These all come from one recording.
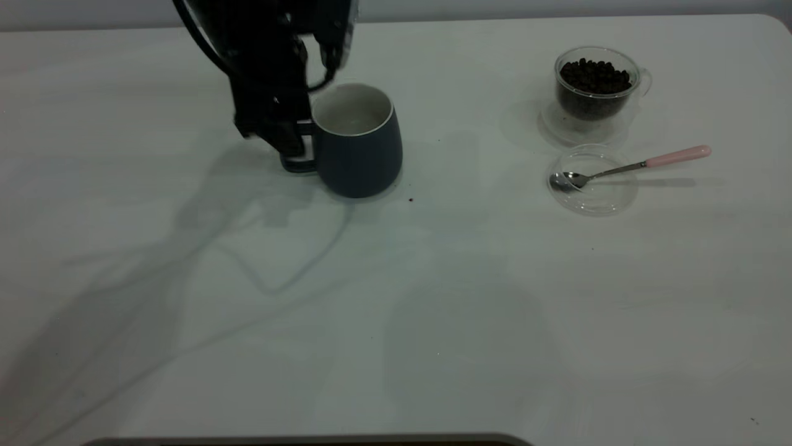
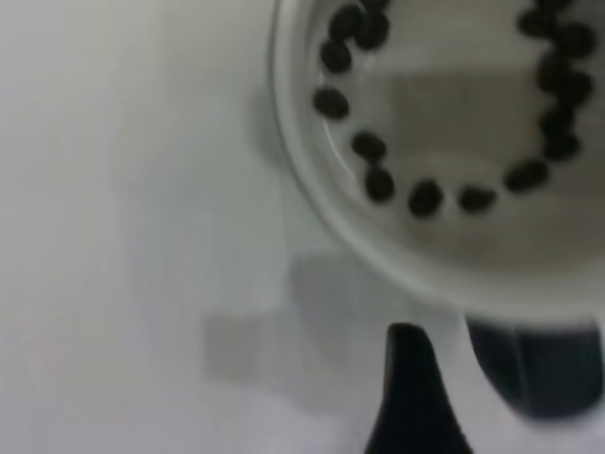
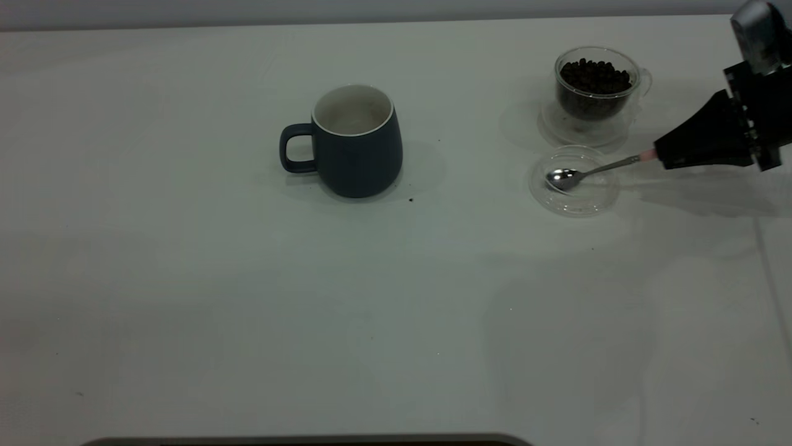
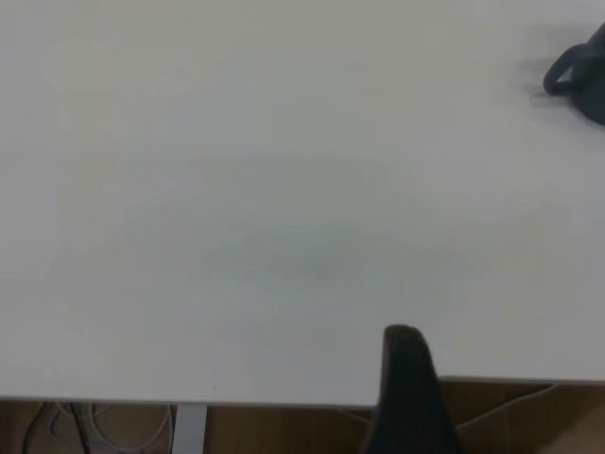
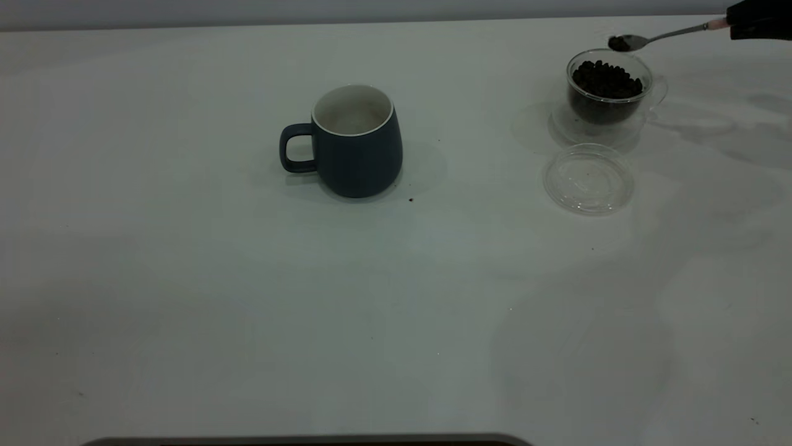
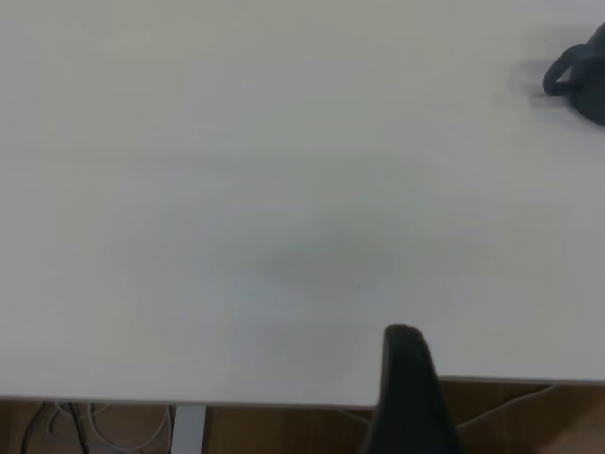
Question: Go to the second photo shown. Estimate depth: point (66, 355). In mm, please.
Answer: ~209 mm

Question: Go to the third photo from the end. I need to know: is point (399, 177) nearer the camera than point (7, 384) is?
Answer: no

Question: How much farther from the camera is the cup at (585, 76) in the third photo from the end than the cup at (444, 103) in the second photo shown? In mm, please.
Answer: 350 mm

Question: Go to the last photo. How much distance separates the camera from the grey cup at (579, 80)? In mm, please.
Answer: ~543 mm

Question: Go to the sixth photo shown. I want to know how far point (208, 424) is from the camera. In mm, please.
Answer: ~1291 mm

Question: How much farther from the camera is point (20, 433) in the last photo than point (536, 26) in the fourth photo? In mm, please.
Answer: 738 mm

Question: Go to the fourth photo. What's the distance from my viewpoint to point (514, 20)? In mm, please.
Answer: ~616 mm

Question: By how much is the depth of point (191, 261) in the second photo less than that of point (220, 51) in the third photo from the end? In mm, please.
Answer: 400 mm

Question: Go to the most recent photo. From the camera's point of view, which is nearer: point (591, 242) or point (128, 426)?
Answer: point (591, 242)

